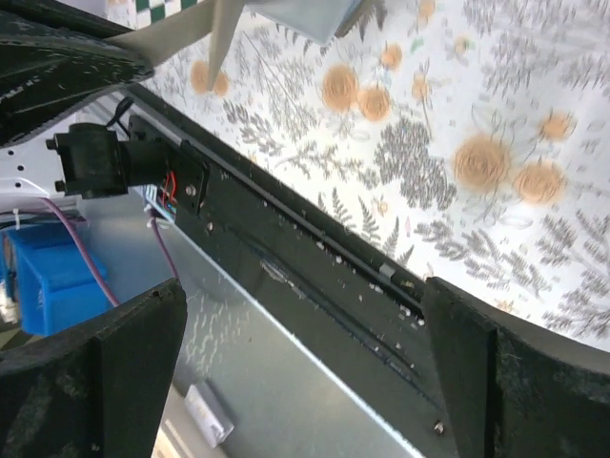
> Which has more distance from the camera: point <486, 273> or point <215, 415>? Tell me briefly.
Looks like point <215, 415>.
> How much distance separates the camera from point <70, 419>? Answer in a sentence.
It's 0.077 m away.
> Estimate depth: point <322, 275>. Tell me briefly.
Estimated at 0.432 m.
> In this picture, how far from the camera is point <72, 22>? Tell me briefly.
Roughly 0.173 m.
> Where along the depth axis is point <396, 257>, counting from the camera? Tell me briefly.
Approximately 0.371 m.
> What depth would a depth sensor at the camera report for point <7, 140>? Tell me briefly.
Around 0.188 m.
